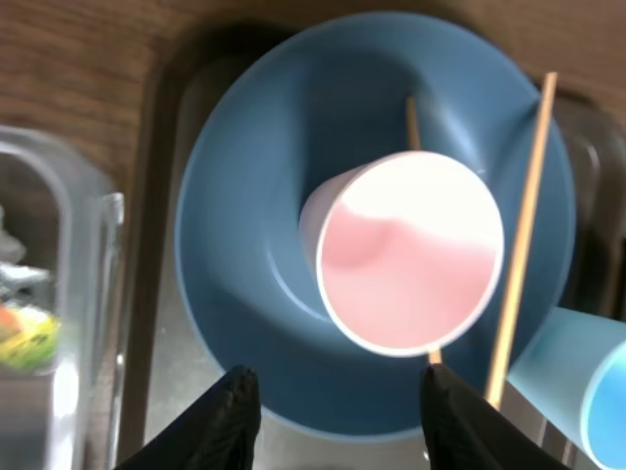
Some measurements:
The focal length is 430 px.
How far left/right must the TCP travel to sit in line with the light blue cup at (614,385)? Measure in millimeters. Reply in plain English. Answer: To be in line with the light blue cup at (614,385), the fingertips should slide 166 millimeters right.
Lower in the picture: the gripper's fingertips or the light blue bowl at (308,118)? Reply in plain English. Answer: The gripper's fingertips are lower in the picture.
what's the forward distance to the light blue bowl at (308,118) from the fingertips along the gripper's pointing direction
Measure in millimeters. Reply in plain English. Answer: Looking down the gripper's axis, the fingertips are behind the light blue bowl at (308,118) by 151 millimeters.
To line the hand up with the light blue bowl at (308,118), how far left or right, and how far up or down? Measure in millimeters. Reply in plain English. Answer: Relative to where the gripper currently aims, the light blue bowl at (308,118) lies 13 millimeters left and 31 millimeters up.
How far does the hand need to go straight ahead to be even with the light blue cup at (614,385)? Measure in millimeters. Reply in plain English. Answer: Counting only the direction the gripper points, the light blue cup at (614,385) is ahead of the jaw tips by 114 millimeters.
